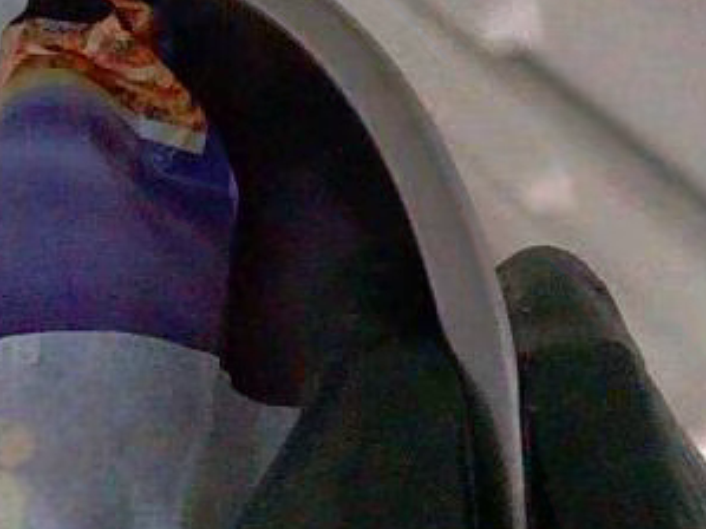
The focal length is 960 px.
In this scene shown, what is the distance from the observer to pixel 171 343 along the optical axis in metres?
0.099

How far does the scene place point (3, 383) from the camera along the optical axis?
9.3 centimetres

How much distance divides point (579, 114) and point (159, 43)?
0.092m

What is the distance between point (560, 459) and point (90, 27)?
3.29 inches

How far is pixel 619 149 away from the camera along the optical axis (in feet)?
0.579

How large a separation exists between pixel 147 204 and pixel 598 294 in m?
0.052

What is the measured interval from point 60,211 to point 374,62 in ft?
0.122

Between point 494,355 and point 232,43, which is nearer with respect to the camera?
point 494,355

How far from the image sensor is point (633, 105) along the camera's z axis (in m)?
0.162

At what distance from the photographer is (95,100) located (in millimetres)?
113

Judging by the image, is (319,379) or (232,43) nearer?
(319,379)

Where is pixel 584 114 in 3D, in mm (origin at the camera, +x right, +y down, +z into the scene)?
(44, -29, 179)

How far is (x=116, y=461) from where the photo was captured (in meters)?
0.090

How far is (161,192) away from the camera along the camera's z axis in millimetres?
109

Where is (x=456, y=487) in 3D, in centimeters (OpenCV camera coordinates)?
(0.7, 1.4, 6.1)

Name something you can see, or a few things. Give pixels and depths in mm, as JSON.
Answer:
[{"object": "purple-and-orange packet", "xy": [74, 308], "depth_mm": 97}, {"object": "grey-rimmed bowl", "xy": [428, 237], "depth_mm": 79}]

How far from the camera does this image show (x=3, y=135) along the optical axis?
0.360 feet

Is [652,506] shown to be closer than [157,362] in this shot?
Yes
